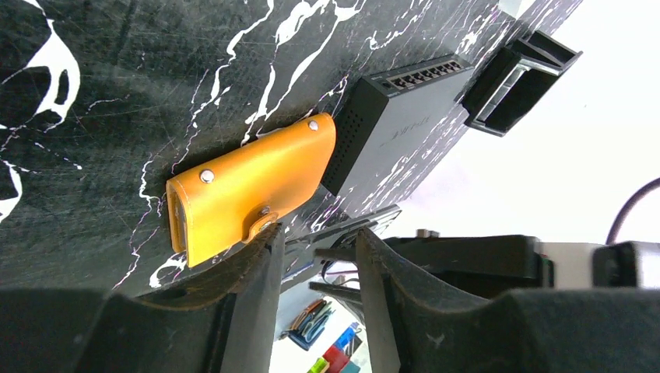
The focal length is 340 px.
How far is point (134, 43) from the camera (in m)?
0.101
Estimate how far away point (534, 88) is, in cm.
56.6
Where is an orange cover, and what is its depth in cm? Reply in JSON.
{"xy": [267, 175], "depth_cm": 18.9}
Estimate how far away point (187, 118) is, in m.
0.138
